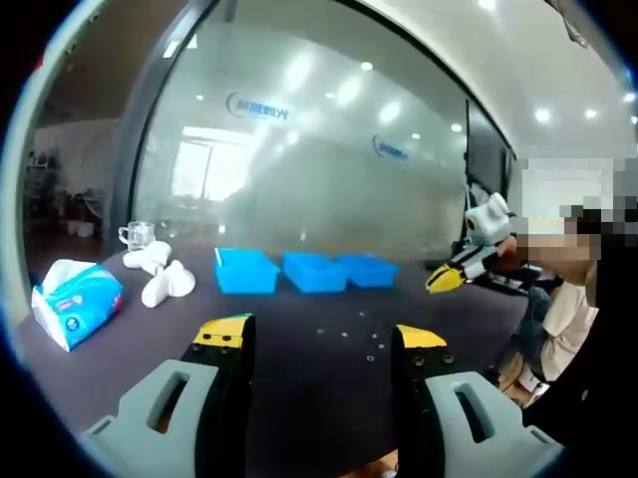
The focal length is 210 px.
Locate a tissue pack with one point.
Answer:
(76,302)

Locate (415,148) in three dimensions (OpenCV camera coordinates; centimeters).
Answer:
(48.9, -44.7, 101.3)

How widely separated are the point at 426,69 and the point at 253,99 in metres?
1.20

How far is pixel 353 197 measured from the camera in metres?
0.88

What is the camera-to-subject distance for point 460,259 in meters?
0.33

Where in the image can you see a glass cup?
(139, 235)

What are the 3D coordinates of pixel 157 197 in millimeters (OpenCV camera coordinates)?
(-591, -118, 564)

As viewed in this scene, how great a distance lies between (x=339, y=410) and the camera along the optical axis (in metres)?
0.14

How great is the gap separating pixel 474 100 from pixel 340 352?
2.29 m

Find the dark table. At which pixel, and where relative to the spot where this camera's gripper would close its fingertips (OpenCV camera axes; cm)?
(299, 319), offset (-4.0, 9.5, 20.4)

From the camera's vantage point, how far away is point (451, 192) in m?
1.21

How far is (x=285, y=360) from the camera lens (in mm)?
212

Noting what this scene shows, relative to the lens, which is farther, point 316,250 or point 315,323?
point 316,250

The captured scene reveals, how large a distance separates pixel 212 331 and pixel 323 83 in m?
0.96

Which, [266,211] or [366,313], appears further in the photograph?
[266,211]

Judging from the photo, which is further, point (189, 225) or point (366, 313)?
point (189, 225)

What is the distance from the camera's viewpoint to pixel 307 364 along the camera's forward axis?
0.21 metres

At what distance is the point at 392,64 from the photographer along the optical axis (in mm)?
887

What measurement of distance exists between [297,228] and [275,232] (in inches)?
3.38

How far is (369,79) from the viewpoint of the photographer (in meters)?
0.84
